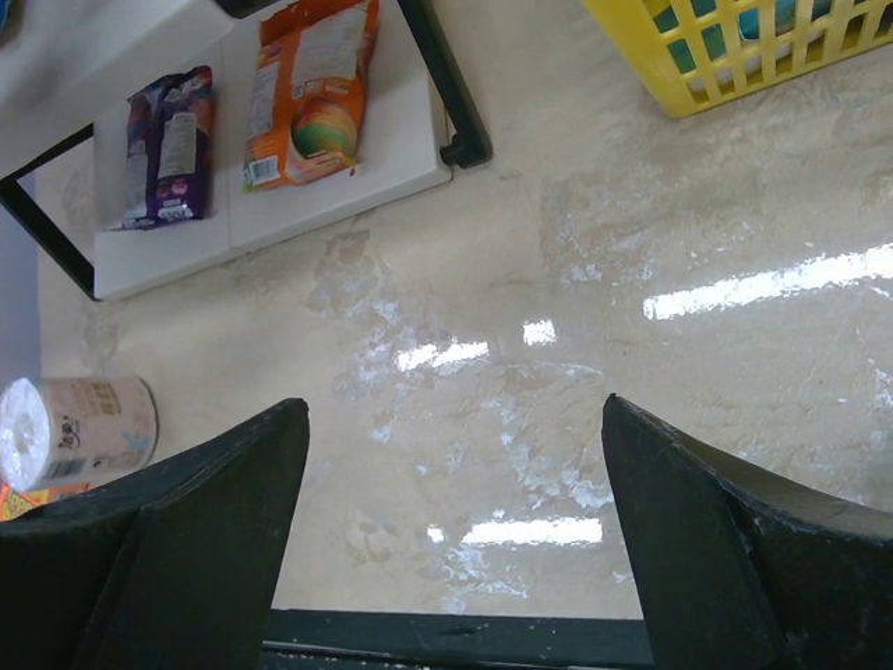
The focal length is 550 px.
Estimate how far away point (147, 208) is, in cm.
53.8
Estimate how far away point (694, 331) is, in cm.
33.7
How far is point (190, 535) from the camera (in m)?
0.09
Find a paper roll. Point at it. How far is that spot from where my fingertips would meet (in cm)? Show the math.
Where the fingertips would meet: at (452, 409), depth ≈ 14.9 cm
Paper roll: at (70, 432), depth ≈ 51.1 cm
Ahead = object depth − fingertip depth = 51.1 − 14.9 = 36.2 cm
Right of the fingertips ≈ -36.3 cm
Down from the fingertips ≈ 6.5 cm
Total distance = √(ahead² + right² + down²) = √(36.2² + (-36.3)² + 6.5²) = 51.7 cm
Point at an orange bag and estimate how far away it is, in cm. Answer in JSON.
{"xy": [317, 42], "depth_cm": 42.7}
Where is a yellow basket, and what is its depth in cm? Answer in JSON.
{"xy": [715, 52], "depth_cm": 26.5}
